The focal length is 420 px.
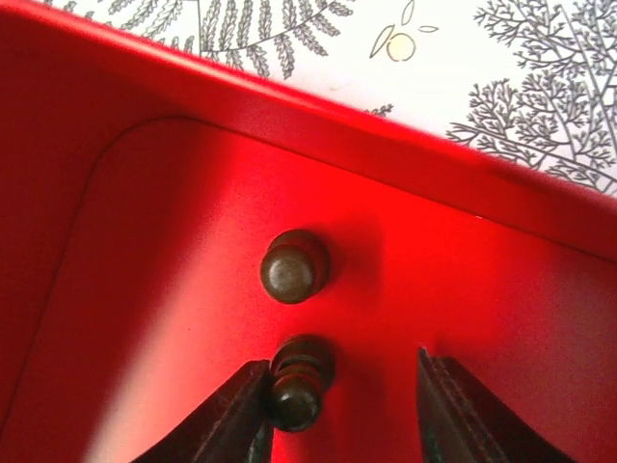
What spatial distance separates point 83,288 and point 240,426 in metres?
0.06

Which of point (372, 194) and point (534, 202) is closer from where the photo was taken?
point (534, 202)

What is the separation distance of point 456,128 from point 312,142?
1.86 inches

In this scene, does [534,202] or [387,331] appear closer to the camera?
[534,202]

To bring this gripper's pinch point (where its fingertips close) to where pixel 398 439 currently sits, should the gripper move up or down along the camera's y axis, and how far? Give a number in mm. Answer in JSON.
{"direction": "down", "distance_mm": 17}

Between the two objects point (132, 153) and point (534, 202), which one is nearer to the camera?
point (534, 202)

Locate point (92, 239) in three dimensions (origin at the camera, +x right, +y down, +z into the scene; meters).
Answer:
(-0.053, 0.002, 0.106)

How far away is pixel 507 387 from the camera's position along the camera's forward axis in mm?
99

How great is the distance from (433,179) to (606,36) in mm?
76

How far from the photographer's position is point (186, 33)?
0.11 meters

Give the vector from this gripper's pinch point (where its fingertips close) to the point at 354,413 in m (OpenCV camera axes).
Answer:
(0.001, 0.010, 0.007)

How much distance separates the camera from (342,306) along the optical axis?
10.2 centimetres

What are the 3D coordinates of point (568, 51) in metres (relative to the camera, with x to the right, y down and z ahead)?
(0.067, -0.047, 0.101)

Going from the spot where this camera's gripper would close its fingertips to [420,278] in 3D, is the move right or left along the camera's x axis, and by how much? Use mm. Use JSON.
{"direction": "right", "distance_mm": 17}

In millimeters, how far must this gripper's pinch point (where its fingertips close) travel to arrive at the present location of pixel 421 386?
16

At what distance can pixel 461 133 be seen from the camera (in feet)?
0.34

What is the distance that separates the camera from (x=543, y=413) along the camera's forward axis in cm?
9.8

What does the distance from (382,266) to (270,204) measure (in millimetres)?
31

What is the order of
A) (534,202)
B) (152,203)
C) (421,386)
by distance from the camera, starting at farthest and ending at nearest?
(152,203) → (421,386) → (534,202)

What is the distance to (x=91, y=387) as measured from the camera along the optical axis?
0.348ft

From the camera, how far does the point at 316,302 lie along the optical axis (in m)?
0.10

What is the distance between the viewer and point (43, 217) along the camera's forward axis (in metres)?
0.09

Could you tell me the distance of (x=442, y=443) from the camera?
6.8 centimetres

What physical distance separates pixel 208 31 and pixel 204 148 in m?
0.03

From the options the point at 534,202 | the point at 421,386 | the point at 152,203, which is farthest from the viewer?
the point at 152,203

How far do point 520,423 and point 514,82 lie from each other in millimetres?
83

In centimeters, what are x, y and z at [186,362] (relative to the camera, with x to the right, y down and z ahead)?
(-3.0, 3.2, 10.5)
